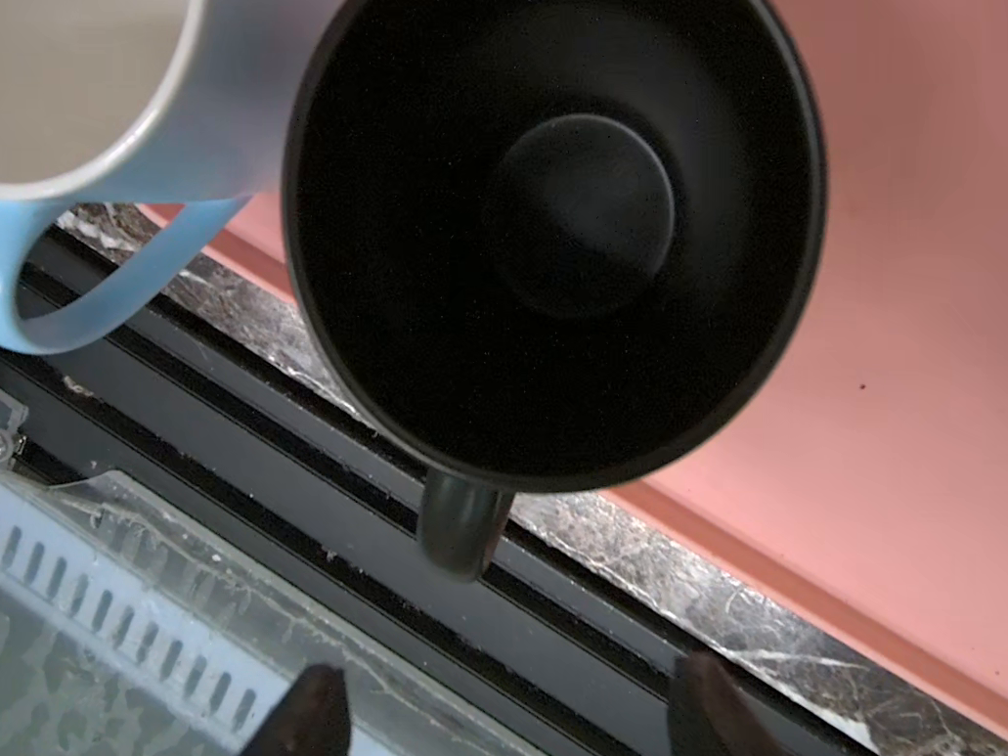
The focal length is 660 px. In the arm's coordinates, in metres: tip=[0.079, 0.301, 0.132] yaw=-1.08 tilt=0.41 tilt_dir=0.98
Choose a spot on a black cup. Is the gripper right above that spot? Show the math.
Black cup: at (553, 193)
Spot straight below the gripper: (579, 446)
Gap right in the image: about -0.008 m
Gap up in the image: about 0.074 m
Image right, in the arm's axes = (cos(yaw), sin(yaw)) = (cos(-1.08), sin(-1.08)) = (0.471, -0.882)
Image up, in the arm's axes = (-sin(yaw), cos(yaw)) = (0.882, 0.471)
Move = gap right * image right + gap up * image up = -0.008 * (0.471, -0.882) + 0.074 * (0.882, 0.471) = (0.061, 0.042) m
Goal = tip + move = (0.079, 0.301) + (0.061, 0.042) = (0.140, 0.343) m
Length of the move = sqrt(0.061^2 + 0.042^2) = 0.074 m
Lined up (within 0.02 m)? 0.074 >= 0.02, so no
